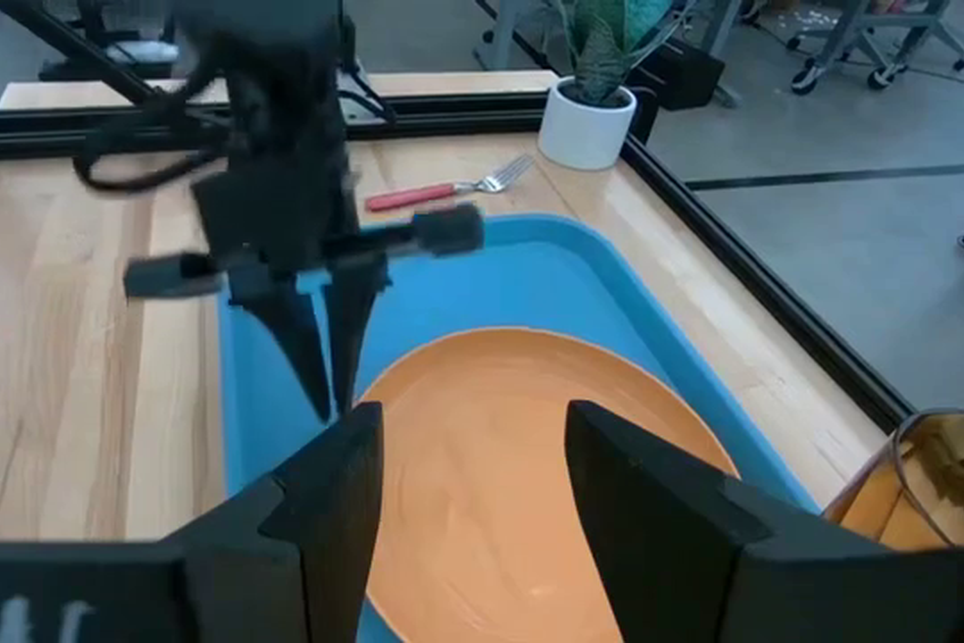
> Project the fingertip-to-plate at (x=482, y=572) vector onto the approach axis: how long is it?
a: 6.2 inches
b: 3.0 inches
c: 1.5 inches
a: 6.2 inches
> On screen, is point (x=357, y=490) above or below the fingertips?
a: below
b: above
a: below
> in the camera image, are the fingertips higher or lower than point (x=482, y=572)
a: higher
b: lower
a: higher
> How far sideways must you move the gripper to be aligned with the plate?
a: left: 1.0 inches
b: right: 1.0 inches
b: right: 1.0 inches
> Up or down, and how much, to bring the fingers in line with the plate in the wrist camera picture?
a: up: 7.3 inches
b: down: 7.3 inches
b: down: 7.3 inches
